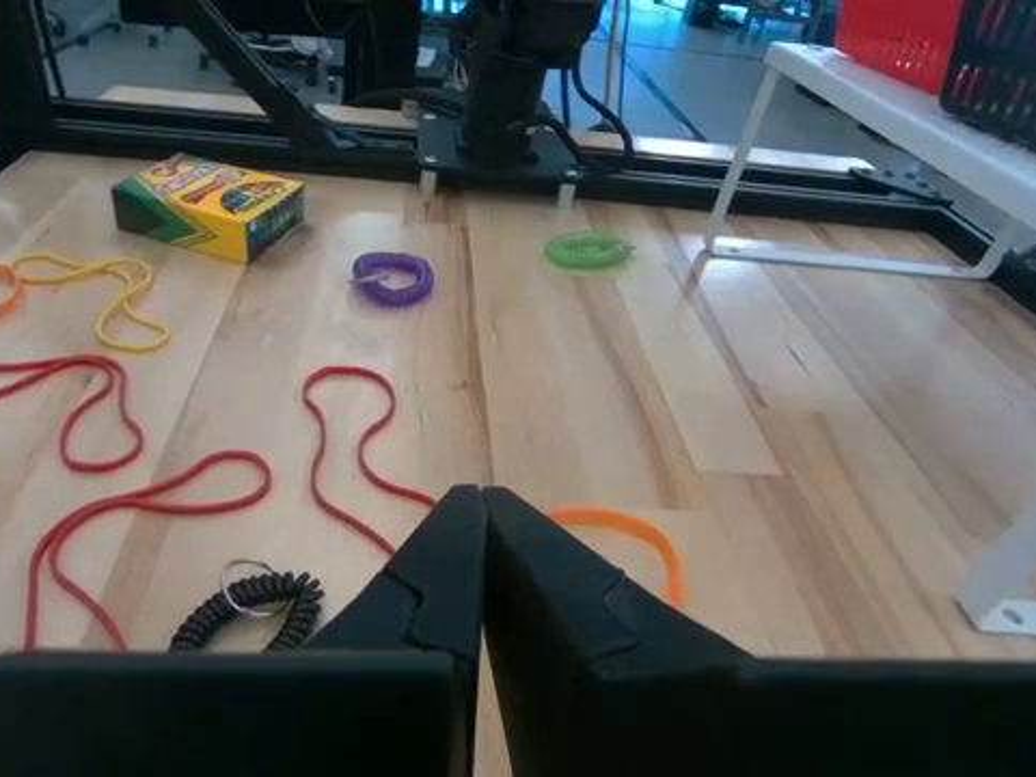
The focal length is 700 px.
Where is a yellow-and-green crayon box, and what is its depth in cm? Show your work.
Location: (206, 206)
Opposite edges: (113, 186), (292, 226)
Apparent size = sqrt((292 - 113)^2 + (226 - 186)^2) = 183 px
Real size: about 11.1 cm
Depth = focal length * real size / apparent size = 700 * 11.1 / 183 = 42.5 cm
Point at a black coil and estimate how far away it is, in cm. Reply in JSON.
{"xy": [264, 590], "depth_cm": 23.2}
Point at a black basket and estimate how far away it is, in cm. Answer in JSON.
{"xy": [1030, 89], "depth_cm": 28.2}
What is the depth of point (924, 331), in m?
0.439
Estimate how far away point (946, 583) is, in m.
0.274
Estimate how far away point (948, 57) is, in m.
0.332
